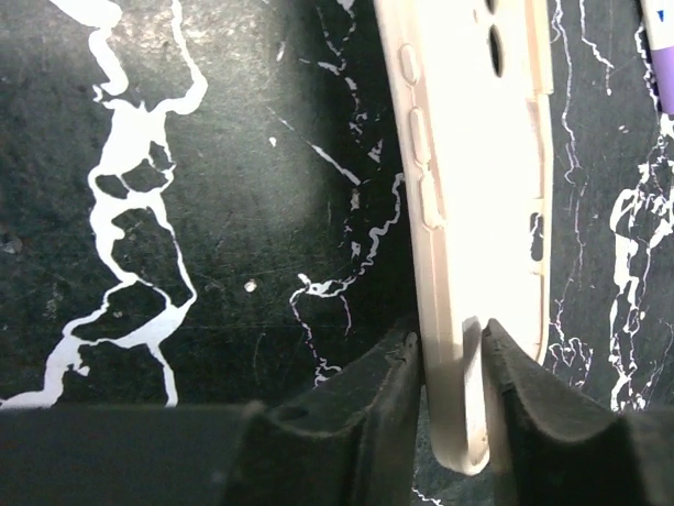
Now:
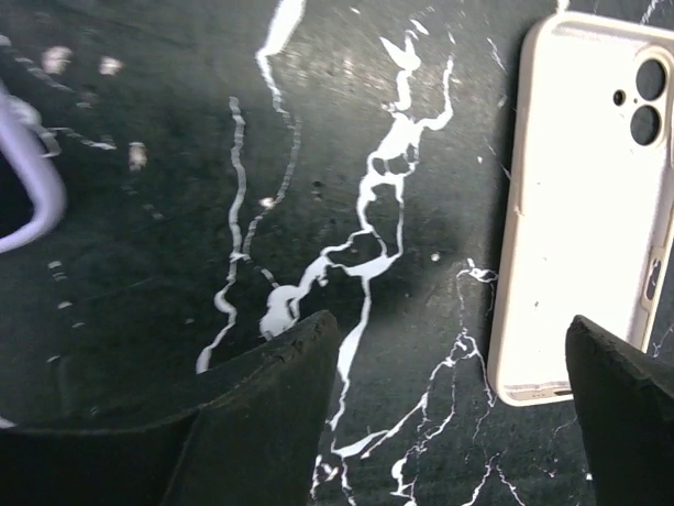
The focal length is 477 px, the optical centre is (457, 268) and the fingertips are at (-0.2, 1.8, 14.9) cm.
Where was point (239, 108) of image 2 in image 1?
out of view
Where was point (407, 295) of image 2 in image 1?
[225, 345]
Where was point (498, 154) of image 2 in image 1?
[298, 128]
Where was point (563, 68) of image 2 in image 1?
out of view
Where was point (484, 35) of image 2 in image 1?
out of view
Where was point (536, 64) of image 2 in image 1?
out of view
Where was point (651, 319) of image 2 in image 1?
[546, 279]
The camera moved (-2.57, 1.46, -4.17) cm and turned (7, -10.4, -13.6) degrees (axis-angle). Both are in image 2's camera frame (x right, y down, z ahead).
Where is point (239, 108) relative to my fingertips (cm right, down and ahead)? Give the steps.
In image 1: out of view, so can't triangulate
Depth ~ 14.1 cm
Right of the camera = (x - centre x) * depth / focal length = (239 - 457) * 14.1 / 477 = -6.4 cm
Down from the camera = (y - centre y) * depth / focal length = (108 - 268) * 14.1 / 477 = -4.7 cm
From the fingertips = (right, down, depth) - fingertips = (-6.4, -4.7, 14.1) - (-0.2, 1.8, 14.9) = (-6.2, -6.5, -0.8) cm
Between the fingers? no
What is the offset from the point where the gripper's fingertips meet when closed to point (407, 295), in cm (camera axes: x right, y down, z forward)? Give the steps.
In image 1: (225, 345)
Lens distortion: small
With the camera's turn undone = (225, 345) rotated by (-7, 10.4, 13.6) degrees = (303, 354)
Disparity in x = 303 - 407 = -104 px
Pixels from centre = 303 - 457 = -154 px
Depth = (focal length * move right - pixels from centre * move ahead) / disparity = (477 * (-2.57) - (-154) * (-4.17)) / (-104) = (-1225.89 - 642.18) / (-104) = -1868.07 / (-104) = 18.0 cm
Right of the camera = (x - centre x) * depth / focal length = (407 - 457) * 18.0 / 477 = -1.9 cm
Down from the camera = (y - centre y) * depth / focal length = (295 - 268) * 18.0 / 477 = 1.0 cm
From the fingertips = (right, down, depth) - fingertips = (-1.9, 1.0, 18.0) - (-0.2, 1.8, 14.9) = (-1.7, -0.8, 3.1) cm
Between the fingers? no
